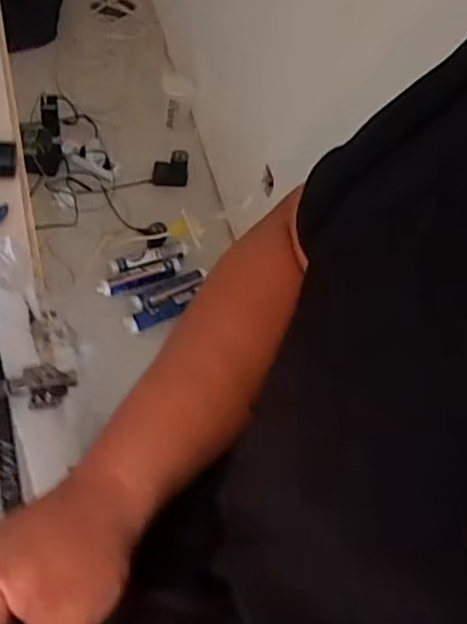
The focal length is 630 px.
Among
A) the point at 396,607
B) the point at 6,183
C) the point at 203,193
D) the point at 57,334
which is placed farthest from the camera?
the point at 203,193

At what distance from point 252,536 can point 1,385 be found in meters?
0.48

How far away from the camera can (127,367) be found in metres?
1.56

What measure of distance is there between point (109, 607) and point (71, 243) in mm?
1557

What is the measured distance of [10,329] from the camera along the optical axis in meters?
0.76

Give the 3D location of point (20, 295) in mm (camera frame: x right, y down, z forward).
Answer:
(-270, -22, 769)

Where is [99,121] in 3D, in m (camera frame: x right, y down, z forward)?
(-0.464, -0.657, 2.096)

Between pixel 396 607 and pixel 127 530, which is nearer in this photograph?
pixel 396 607

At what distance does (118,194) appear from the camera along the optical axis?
1.91 m

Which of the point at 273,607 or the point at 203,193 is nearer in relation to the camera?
the point at 273,607

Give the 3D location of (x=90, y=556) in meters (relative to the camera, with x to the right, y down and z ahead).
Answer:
(-0.075, 0.124, 0.328)

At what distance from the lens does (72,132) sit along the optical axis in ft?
6.56

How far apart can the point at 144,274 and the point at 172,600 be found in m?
1.41

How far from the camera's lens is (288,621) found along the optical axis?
250 mm

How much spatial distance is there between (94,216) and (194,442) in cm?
156.9

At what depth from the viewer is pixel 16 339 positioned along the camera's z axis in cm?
76.0

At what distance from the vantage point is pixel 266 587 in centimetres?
26.4

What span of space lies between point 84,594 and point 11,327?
49.9 centimetres

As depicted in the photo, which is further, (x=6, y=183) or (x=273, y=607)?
(x=6, y=183)

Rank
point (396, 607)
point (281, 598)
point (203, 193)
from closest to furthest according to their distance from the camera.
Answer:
1. point (396, 607)
2. point (281, 598)
3. point (203, 193)

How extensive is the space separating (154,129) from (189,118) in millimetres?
123

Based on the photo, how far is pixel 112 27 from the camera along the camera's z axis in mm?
2409

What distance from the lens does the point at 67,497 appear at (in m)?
0.34
